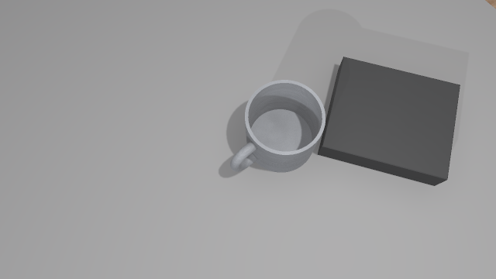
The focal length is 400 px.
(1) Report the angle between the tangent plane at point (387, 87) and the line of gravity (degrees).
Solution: 90°
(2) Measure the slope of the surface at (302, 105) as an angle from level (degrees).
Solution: 90°
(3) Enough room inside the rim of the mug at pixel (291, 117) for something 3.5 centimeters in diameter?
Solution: yes
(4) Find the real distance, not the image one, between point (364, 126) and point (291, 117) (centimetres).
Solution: 7.9 centimeters
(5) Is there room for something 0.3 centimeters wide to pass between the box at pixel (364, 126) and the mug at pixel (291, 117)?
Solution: yes
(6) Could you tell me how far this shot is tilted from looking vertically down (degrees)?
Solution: 19°
